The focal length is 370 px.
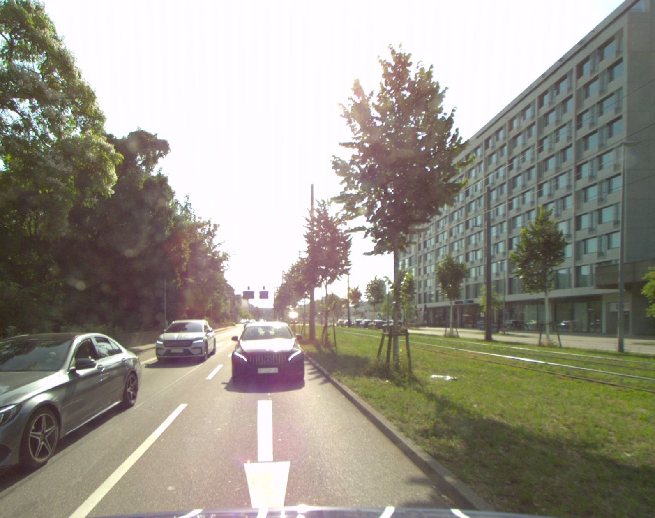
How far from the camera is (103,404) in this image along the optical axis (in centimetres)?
491

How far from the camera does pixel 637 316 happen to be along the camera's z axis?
4101cm

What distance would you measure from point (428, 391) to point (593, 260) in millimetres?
45804

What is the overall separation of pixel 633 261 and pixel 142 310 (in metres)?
41.2

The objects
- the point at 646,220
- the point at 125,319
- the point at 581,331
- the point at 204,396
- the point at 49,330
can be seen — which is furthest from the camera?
the point at 581,331

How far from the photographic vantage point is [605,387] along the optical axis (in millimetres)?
9168

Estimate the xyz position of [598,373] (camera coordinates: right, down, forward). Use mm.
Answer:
(7266, 3220, 11335)

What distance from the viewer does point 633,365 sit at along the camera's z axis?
43.1 feet

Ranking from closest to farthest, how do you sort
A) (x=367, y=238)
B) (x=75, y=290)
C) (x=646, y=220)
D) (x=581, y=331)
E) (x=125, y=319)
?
(x=367, y=238) < (x=75, y=290) < (x=125, y=319) < (x=646, y=220) < (x=581, y=331)

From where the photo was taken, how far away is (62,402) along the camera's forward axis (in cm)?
394

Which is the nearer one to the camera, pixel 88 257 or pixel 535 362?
pixel 535 362

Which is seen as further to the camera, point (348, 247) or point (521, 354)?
point (348, 247)

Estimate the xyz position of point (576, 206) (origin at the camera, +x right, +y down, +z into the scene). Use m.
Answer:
(26.86, -5.18, 48.76)

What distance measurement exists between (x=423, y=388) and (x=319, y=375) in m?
3.09

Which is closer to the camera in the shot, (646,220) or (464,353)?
(464,353)

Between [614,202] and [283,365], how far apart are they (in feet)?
152

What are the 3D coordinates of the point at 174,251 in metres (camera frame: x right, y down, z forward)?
(-10.28, -0.53, 23.87)

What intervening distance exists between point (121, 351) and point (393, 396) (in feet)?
51.5

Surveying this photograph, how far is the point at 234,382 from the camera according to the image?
8.56m

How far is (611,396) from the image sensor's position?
26.4 ft

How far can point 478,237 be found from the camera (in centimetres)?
6836

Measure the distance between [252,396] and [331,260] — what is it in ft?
37.5

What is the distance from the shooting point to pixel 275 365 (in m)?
8.09
